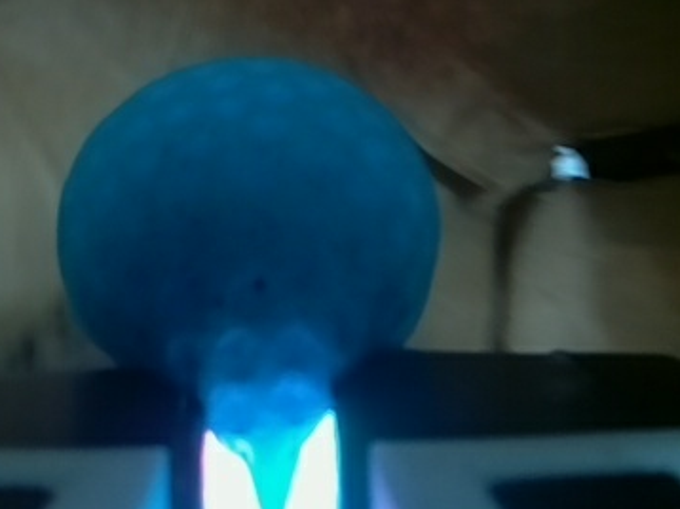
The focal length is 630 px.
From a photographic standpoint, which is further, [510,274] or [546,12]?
[510,274]

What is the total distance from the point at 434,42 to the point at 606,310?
5.8cm

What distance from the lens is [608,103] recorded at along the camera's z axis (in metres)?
0.101

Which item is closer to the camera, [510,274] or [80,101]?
[80,101]

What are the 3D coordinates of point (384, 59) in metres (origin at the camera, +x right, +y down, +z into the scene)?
(0.009, -0.036, 0.115)

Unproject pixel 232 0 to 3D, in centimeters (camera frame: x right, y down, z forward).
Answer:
(-1.9, -4.6, 11.0)

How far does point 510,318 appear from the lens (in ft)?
0.421

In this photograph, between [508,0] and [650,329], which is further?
[650,329]

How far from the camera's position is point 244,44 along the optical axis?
0.115 m

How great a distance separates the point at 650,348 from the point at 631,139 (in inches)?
1.45

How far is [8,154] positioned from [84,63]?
0.071 feet

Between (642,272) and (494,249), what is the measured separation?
0.093 feet

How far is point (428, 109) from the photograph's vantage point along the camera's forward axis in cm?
11.9

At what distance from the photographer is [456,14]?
0.330 feet

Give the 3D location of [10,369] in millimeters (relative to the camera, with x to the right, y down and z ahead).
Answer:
(-49, 18, 90)

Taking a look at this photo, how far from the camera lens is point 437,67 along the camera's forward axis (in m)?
0.114

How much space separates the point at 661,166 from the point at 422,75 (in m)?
0.042

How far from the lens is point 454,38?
107mm

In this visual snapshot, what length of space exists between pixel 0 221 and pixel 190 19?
0.164 ft

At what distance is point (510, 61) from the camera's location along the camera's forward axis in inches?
4.10

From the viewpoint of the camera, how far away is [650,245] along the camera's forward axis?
0.365 feet
